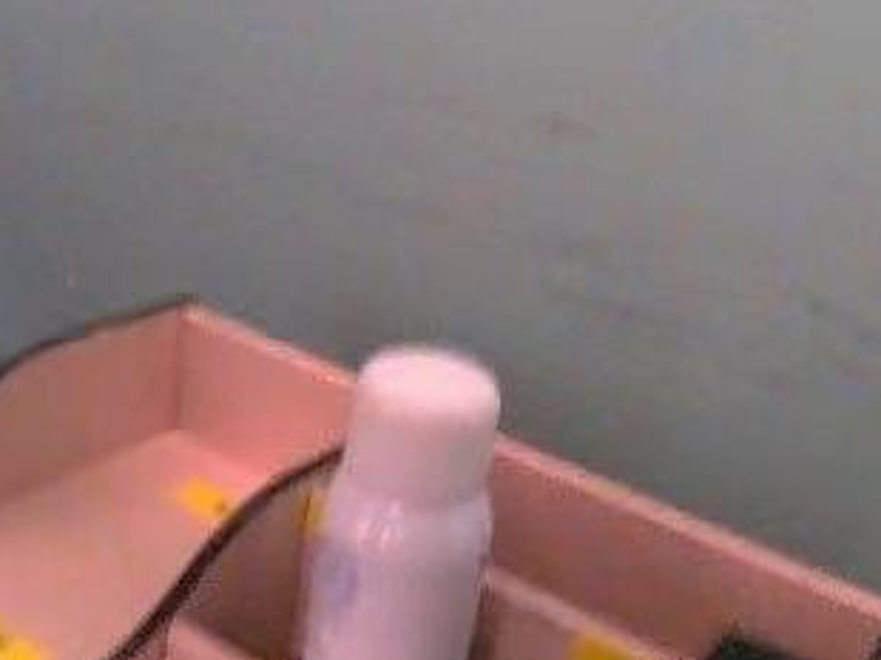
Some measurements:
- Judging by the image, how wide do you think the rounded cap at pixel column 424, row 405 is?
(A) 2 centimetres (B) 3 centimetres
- B
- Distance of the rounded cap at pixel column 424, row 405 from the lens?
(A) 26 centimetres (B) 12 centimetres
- A
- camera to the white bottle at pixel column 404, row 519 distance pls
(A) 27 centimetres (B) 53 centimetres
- A
